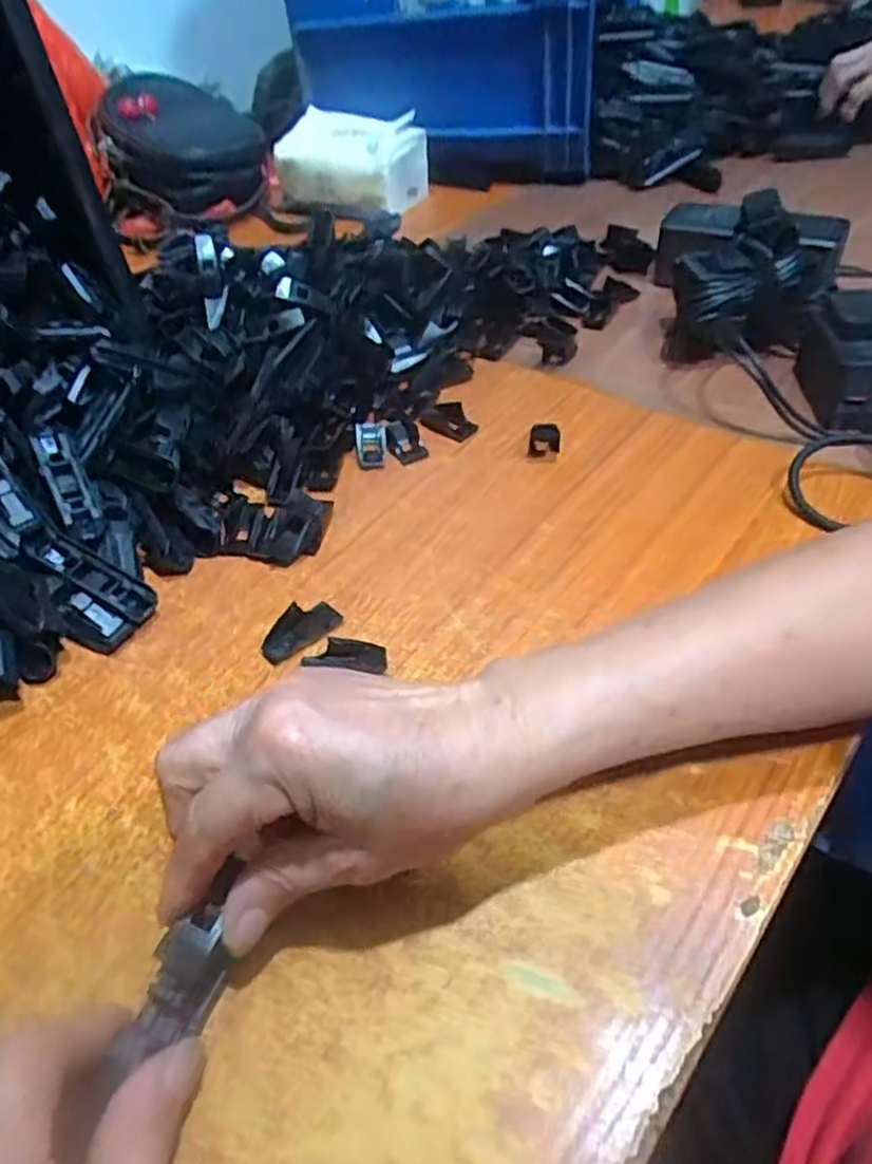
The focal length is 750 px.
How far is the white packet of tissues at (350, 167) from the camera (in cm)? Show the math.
Edge pixels: (273, 158), (427, 158)
True size ~ 16.2 cm
Size in pixels = 427 - 273 = 154 px
Depth = focal length * true size / size in pixels = 750 * 16.2 / 154 = 78.9 cm
